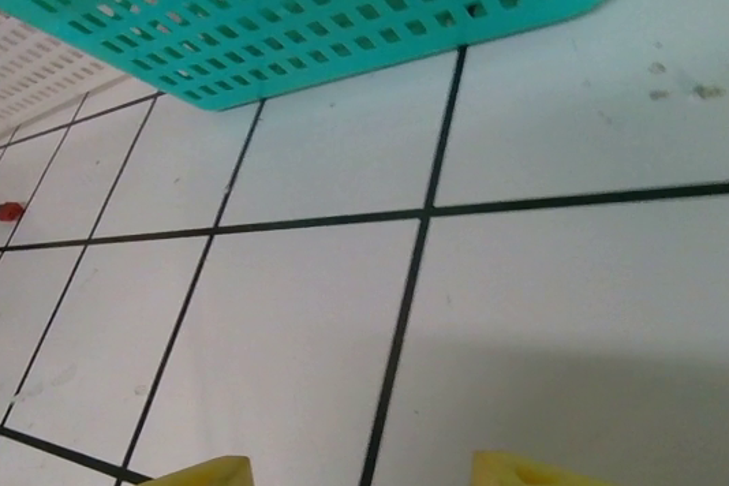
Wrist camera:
Which horizontal direction in the frame should the gripper slide to get away from the teal basket located at (x=225, y=29)?
Right.
Would the fingertips overshoot the teal basket located at (x=225, y=29) if the gripper advanced 20 centimetres?
Yes.
